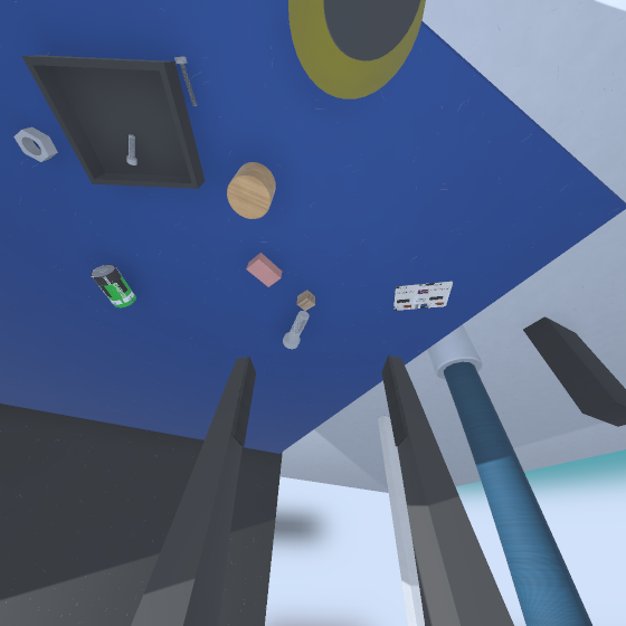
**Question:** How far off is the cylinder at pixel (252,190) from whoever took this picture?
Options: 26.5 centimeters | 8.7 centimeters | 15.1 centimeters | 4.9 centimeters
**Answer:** 26.5 centimeters

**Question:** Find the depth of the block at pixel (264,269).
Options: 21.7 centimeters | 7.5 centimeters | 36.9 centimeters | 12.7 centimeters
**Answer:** 36.9 centimeters

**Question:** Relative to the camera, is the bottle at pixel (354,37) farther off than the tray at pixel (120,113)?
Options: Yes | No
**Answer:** No

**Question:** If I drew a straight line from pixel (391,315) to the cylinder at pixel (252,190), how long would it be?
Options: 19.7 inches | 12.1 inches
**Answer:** 12.1 inches

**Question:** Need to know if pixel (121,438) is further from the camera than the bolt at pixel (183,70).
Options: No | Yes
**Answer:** Yes

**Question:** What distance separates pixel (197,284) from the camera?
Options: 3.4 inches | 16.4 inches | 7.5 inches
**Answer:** 16.4 inches

